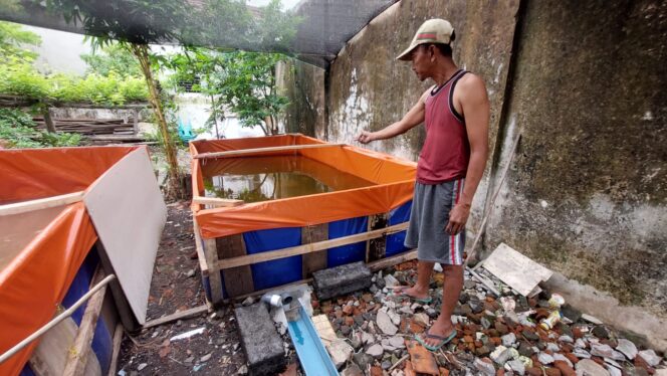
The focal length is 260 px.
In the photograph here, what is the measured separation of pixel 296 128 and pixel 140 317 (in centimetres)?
608

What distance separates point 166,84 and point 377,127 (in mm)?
5199

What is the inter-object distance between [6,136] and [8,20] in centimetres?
298

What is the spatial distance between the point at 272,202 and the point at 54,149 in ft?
9.68

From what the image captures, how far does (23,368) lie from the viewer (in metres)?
0.88

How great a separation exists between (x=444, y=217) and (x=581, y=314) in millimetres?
1331

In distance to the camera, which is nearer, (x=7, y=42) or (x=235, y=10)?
(x=235, y=10)

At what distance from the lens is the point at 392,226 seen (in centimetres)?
231

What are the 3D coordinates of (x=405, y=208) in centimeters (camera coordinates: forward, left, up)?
(236, -65, -19)

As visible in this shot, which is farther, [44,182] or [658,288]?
[44,182]

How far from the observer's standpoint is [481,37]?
226 centimetres

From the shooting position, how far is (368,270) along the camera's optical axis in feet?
6.86

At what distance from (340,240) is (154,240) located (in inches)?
76.1

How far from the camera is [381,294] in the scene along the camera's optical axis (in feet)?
6.72

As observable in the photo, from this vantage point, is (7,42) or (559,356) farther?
(7,42)

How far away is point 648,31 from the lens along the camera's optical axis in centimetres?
140

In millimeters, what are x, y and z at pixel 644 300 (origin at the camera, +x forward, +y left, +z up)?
(1530, -1819, -655)

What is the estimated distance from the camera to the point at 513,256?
7.11 ft

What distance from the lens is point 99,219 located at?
5.23 feet

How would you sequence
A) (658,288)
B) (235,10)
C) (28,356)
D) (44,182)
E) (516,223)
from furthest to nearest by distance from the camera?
(235,10)
(44,182)
(516,223)
(658,288)
(28,356)

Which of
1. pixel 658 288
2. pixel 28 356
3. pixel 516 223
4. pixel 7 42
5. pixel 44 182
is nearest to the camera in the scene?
pixel 28 356

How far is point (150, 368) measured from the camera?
1.54m

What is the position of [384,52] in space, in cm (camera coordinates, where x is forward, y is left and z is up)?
(360, -70, 186)
